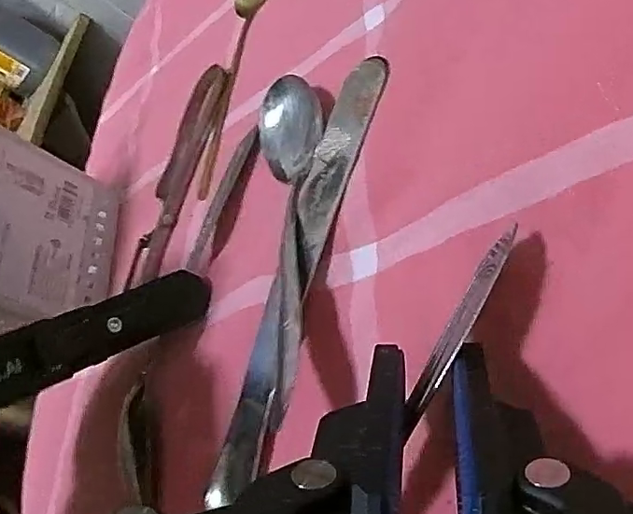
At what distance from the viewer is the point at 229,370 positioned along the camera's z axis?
0.178 meters

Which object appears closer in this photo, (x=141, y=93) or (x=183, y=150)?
(x=183, y=150)

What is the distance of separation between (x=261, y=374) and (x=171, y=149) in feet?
0.561

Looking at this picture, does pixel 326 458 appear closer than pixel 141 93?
Yes

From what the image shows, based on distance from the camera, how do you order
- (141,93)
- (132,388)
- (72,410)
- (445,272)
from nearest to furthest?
1. (445,272)
2. (132,388)
3. (72,410)
4. (141,93)

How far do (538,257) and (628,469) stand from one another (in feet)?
0.158

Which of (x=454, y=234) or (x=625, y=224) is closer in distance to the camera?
(x=625, y=224)

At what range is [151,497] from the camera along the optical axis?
184 millimetres

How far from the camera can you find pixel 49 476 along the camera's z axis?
0.271m

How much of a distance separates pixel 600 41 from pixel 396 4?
95 millimetres

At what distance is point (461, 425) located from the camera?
9.3 cm

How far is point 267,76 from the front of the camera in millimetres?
247

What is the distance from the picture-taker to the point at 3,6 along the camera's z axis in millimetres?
747

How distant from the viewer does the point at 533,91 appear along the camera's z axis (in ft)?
0.416

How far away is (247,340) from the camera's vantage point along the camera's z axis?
177 millimetres

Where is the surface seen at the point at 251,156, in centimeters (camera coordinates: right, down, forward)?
(-2.6, -3.9, 22.5)

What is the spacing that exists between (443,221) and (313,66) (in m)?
0.111

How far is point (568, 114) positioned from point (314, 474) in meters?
0.093

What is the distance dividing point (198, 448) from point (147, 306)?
4.9 cm

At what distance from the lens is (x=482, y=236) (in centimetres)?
12.7

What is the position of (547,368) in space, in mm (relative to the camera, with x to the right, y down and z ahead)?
(44, 22, 105)

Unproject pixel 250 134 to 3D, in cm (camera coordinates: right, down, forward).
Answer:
(-2.8, -4.9, 23.1)

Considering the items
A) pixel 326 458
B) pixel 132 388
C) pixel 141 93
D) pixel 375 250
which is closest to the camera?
pixel 326 458
